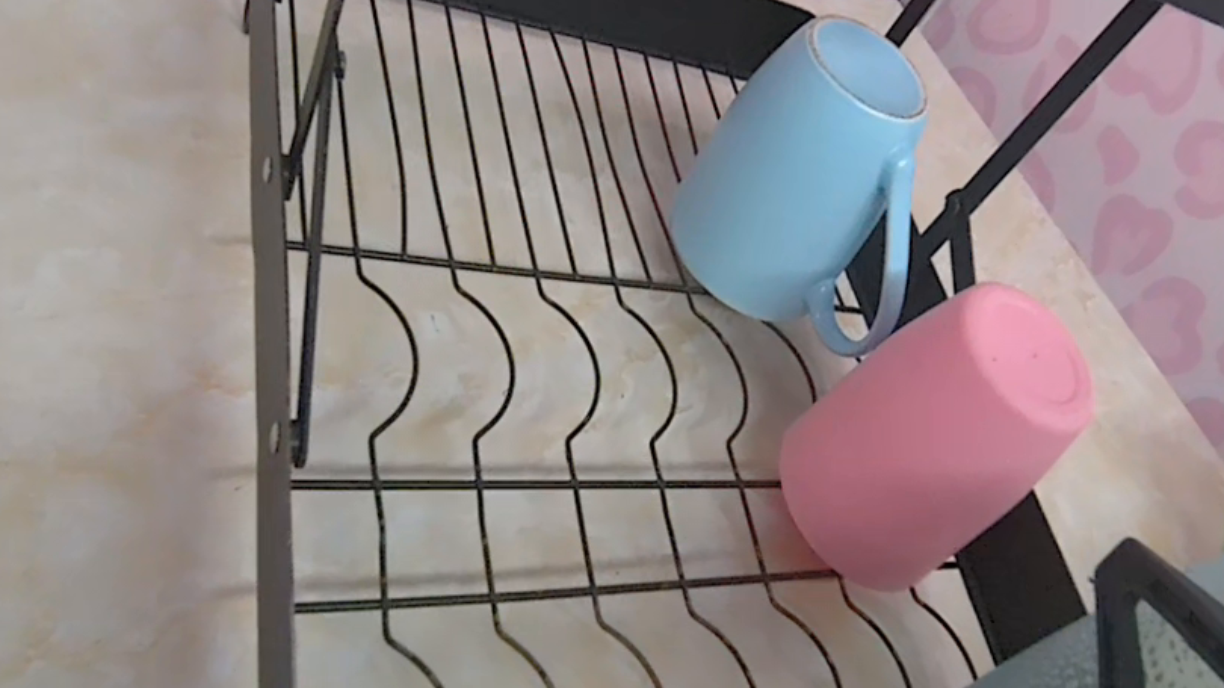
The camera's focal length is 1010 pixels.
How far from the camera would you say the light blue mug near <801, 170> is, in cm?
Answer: 40.4
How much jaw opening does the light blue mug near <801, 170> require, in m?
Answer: 0.087
